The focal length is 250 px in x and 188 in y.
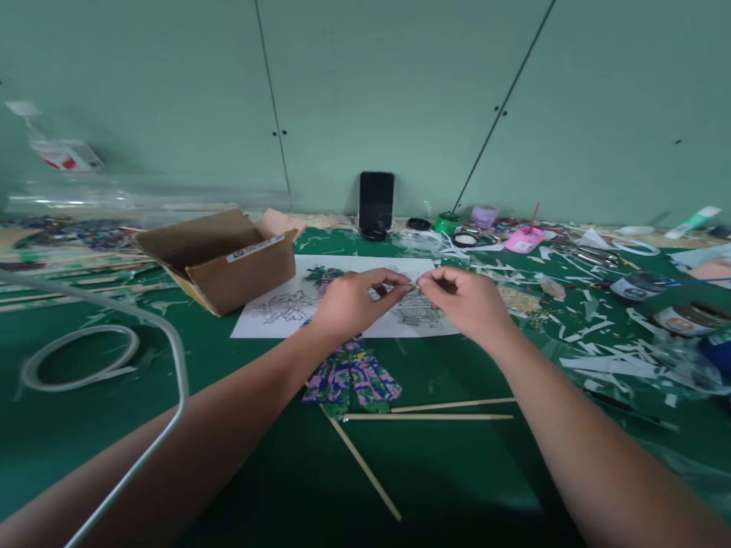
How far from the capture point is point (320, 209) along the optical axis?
1.984 ft

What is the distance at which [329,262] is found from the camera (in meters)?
0.43

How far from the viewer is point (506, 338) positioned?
216mm

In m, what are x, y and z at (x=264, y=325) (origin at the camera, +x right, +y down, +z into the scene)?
(-0.128, 0.088, 0.312)

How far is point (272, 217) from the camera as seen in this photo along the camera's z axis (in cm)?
35.5

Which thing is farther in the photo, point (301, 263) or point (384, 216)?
point (384, 216)

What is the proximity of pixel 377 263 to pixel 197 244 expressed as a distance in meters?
0.27

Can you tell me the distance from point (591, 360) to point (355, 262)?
36.8 cm

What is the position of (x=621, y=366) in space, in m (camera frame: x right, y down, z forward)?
(0.317, 0.152, 0.305)

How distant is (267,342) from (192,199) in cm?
49.4

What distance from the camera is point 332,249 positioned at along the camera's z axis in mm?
472

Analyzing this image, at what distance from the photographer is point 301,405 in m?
0.23

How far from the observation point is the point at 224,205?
0.56 metres

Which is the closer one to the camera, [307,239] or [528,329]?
[528,329]

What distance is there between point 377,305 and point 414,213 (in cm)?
44.6

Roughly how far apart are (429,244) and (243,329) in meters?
0.39

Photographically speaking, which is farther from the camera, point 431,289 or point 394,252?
point 394,252

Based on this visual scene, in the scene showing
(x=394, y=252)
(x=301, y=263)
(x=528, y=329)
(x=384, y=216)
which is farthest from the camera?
(x=384, y=216)

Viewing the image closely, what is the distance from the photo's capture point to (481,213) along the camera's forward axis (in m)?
0.59

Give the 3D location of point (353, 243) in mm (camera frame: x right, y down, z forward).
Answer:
(-24, -81, 495)

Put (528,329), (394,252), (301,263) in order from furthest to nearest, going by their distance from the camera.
(394,252) → (301,263) → (528,329)

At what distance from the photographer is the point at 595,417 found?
0.18 meters

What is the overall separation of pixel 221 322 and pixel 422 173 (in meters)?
0.53
